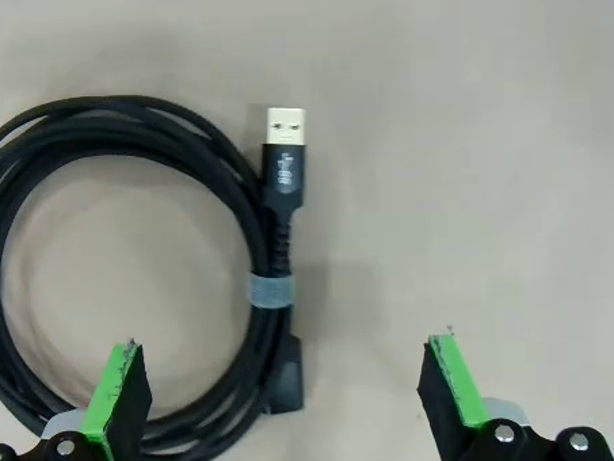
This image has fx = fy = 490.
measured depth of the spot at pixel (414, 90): 18.2 cm
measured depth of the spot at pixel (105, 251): 18.4 cm
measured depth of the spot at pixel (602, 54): 18.2 cm
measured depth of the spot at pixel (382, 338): 19.3 cm
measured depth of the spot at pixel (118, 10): 17.3 cm
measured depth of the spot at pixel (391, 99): 18.2 cm
